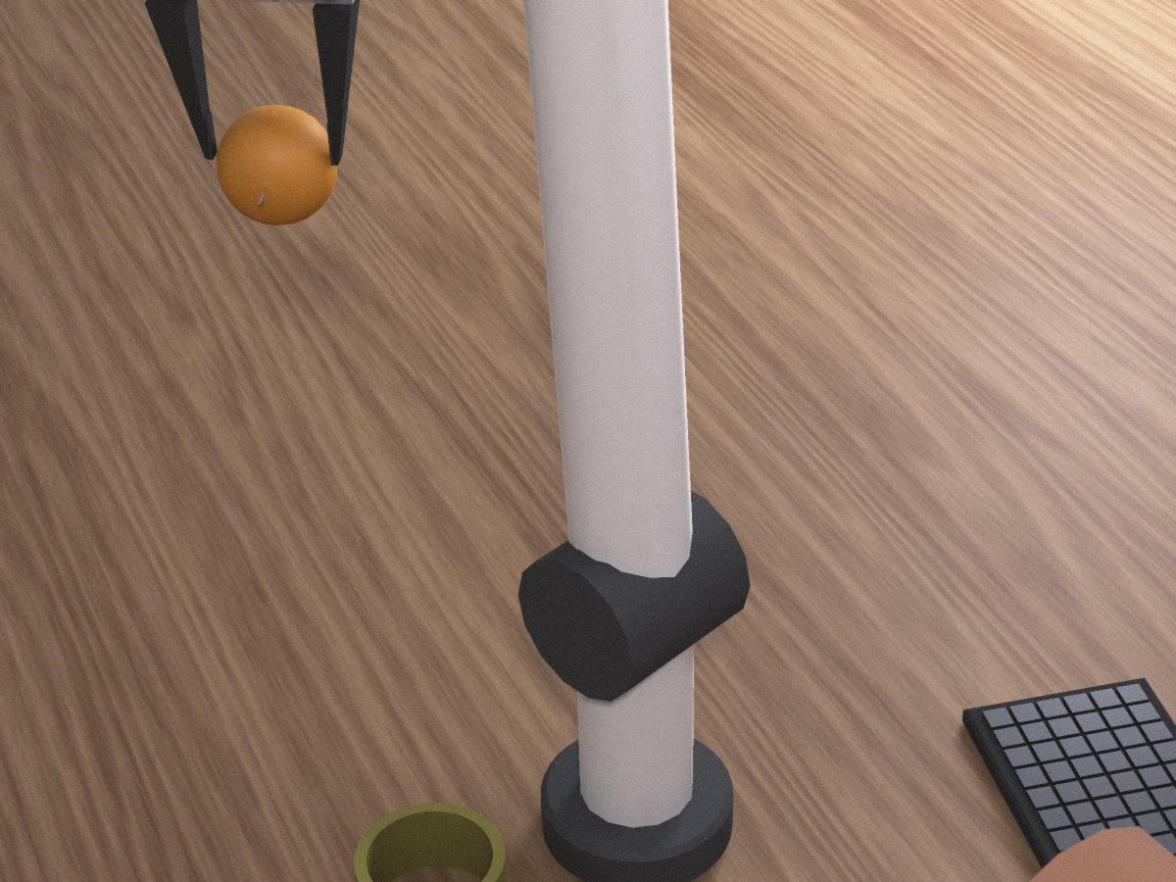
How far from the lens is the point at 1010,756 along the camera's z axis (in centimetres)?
141.4

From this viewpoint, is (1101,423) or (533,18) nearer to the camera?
(533,18)

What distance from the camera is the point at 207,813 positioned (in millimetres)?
1411

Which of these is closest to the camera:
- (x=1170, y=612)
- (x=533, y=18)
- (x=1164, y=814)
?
(x=533, y=18)

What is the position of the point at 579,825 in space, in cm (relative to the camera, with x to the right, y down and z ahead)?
(-0.5, 23.7, 134.7)

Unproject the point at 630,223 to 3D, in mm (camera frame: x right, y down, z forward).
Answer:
(22, -110, 1111)

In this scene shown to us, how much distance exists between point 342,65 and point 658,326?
0.285 metres

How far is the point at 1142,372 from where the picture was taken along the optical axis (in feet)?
5.908

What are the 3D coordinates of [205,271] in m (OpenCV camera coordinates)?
(-0.344, -0.152, 1.965)

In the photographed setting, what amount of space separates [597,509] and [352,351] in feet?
2.241

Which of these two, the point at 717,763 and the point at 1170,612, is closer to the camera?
the point at 717,763

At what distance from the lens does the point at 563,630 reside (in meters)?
1.261

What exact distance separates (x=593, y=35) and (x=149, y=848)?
24.80 inches

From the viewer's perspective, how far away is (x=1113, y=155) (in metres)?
2.106

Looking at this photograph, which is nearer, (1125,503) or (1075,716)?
(1075,716)

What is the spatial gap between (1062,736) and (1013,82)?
3.249ft

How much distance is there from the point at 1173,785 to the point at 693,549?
1.238ft

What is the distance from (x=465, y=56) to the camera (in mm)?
2314

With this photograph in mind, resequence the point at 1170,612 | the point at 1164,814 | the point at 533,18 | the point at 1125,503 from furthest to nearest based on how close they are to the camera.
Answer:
the point at 1125,503
the point at 1170,612
the point at 1164,814
the point at 533,18

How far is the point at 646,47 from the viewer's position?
1.067m

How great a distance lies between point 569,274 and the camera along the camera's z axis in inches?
44.67

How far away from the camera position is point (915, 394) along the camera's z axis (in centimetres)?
178.2

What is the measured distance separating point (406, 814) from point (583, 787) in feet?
0.365
